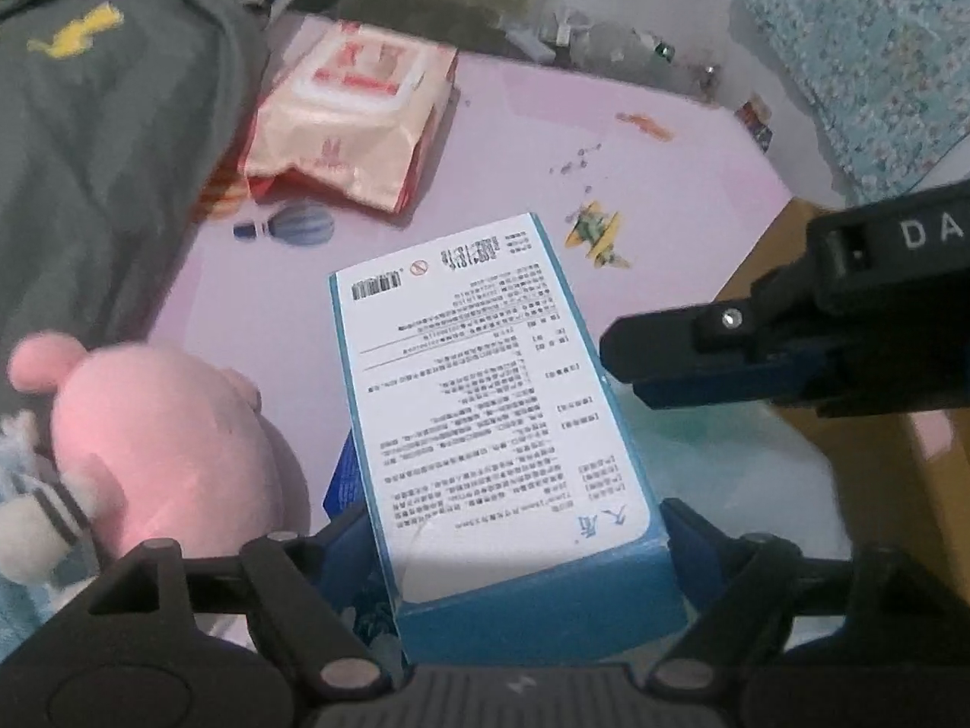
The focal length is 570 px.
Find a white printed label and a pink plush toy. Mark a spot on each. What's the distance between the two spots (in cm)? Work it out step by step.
White printed label: pixel (482, 389), depth ~ 14.0 cm
Pink plush toy: pixel (163, 442), depth ~ 15.2 cm
Offset across the image ~ 10.4 cm
Depth offset = 15.2 - 14.0 = 1.2 cm
Straight-line distance = sqrt(offset across the image**2 + depth offset**2) = sqrt(10.4**2 + 1.2**2) = 10.5 cm
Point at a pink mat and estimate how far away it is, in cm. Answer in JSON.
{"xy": [513, 160], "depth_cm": 40.8}
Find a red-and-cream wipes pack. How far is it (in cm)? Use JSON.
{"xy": [354, 108], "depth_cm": 30.5}
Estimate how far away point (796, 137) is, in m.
1.343
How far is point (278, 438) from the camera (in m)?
0.240
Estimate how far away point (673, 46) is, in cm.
167.2
